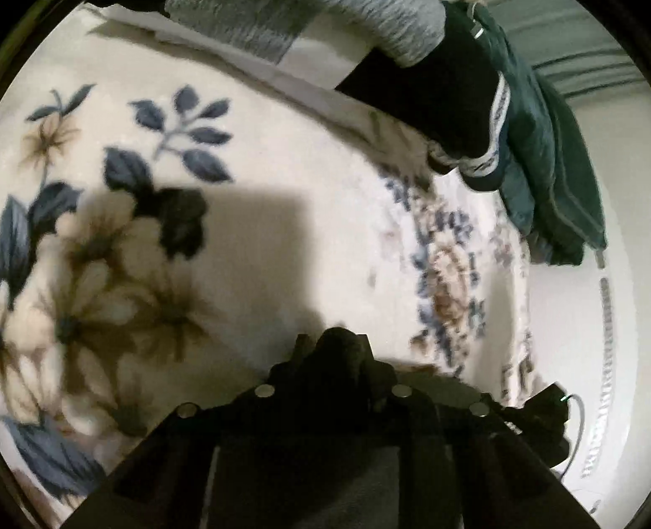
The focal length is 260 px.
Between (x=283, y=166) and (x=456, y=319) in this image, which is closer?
(x=283, y=166)

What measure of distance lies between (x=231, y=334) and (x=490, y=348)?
14.56 inches

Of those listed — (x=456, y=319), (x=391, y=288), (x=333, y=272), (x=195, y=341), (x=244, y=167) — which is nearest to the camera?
(x=195, y=341)

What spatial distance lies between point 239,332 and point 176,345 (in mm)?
30

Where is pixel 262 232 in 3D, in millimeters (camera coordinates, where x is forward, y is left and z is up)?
(127, 32, 16)

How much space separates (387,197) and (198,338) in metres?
0.170

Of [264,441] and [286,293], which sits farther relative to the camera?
[286,293]

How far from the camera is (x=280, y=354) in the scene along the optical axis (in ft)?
0.401

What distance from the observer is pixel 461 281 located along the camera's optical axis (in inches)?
10.54

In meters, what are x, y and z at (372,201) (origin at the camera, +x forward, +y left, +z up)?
(0.188, -0.036, 0.048)

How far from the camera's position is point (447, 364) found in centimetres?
23.1

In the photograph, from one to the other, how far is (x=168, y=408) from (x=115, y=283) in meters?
0.056

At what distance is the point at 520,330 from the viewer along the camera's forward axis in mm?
463

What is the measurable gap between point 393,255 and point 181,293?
152 millimetres

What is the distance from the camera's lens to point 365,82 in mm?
115

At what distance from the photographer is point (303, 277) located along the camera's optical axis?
139 millimetres

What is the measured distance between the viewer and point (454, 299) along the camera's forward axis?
0.831ft

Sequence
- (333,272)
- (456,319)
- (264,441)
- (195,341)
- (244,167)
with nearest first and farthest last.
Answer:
(264,441), (195,341), (244,167), (333,272), (456,319)

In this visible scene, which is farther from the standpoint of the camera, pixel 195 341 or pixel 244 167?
pixel 244 167

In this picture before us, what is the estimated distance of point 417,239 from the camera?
0.726ft

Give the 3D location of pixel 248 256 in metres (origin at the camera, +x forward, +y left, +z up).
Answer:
(0.120, 0.037, 0.004)

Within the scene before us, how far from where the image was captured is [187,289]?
0.098 meters

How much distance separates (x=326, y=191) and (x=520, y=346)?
605mm
